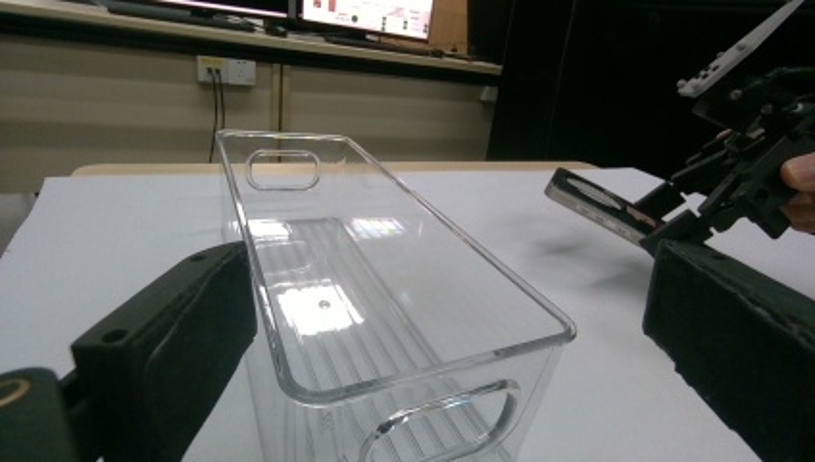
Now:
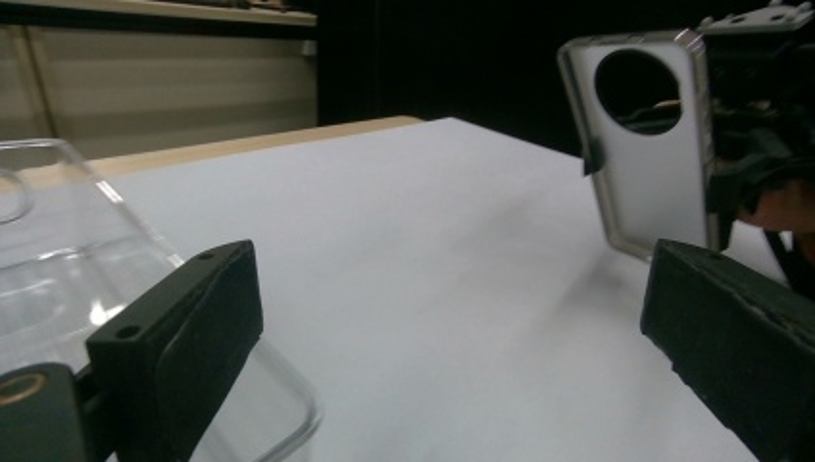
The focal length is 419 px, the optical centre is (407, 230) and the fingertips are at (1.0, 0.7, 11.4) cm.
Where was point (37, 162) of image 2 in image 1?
[330, 150]
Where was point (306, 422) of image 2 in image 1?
[566, 329]
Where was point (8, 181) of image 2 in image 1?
[309, 161]
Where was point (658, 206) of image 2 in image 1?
out of view
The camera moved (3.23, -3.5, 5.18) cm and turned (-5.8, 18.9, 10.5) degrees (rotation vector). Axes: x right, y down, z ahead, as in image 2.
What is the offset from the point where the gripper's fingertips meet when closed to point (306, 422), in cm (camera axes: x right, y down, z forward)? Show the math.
In image 1: (566, 329)
Lens distortion: small
Without the rotation = (566, 329) rotated by (5.8, -18.9, -10.5) degrees = (430, 264)
Parallax in y = 264 - 422 = -158 px
Pixels from centre = 264 - 230 = 34 px
Depth = (focal length * move down - pixels from centre * move ahead) / parallax = (419 * (-3.5) - 34 * 5.18) / (-158) = (-1466.5 - 176.12) / (-158) = -1642.62 / (-158) = 10.4 cm
Right of the camera = (x - centre x) * depth / focal length = (306 - 407) * 10.4 / 419 = -2.5 cm
Down from the camera = (y - centre y) * depth / focal length = (422 - 230) * 10.4 / 419 = 4.8 cm
From the fingertips = (right, down, depth) - fingertips = (-2.5, 4.8, 10.4) - (1.0, 0.7, 11.4) = (-3.5, 4.1, -1.0) cm
Is that point where the fingertips would close? no
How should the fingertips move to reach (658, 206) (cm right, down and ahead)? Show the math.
In image 1: out of view, so can't triangulate
Depth by eye ≈ 25.9 cm
Right of the camera = (x - centre x) * depth / focal length = (658 - 407) * 25.9 / 419 = 15.5 cm
Down from the camera = (y - centre y) * depth / focal length = (206 - 230) * 25.9 / 419 = -1.5 cm
From the fingertips = (right, down, depth) - fingertips = (15.5, -1.5, 25.9) - (1.0, 0.7, 11.4) = (14.5, -2.2, 14.5) cm
Is that point where the fingertips would close? no
